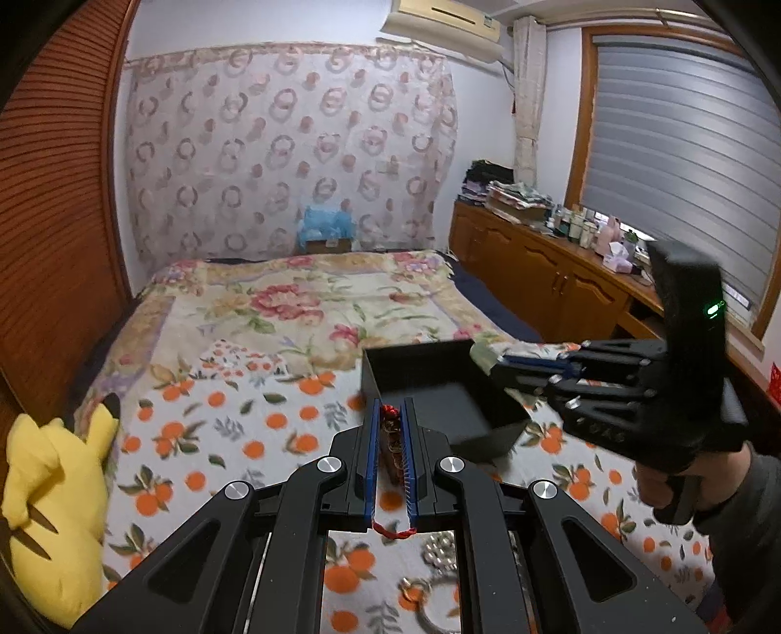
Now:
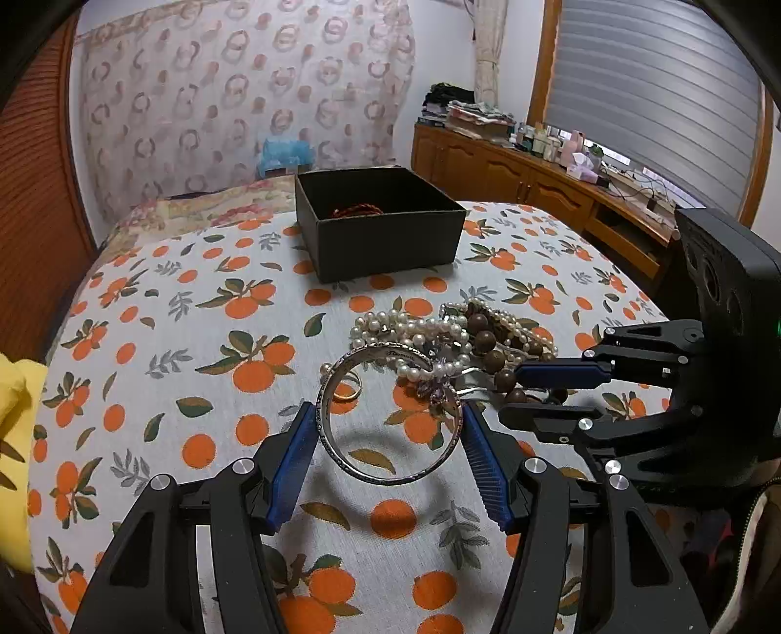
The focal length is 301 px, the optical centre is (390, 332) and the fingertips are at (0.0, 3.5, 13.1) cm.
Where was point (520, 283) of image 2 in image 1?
[563, 468]
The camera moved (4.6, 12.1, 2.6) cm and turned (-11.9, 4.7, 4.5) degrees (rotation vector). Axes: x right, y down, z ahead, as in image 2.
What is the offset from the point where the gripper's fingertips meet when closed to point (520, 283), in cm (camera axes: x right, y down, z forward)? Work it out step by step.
Same point in image 1: (563, 468)
Lens distortion: too large to triangulate
Depth by eye ~ 27.0 cm
Right of the camera ~ 12.6 cm
Down from the camera ~ -4.7 cm
Offset = (right, down, depth) - fingertips = (12.6, -4.7, 27.0) - (0.0, 3.5, 13.1) = (12.6, -8.2, 13.9) cm
If I closed now, would that point be between the fingertips? no
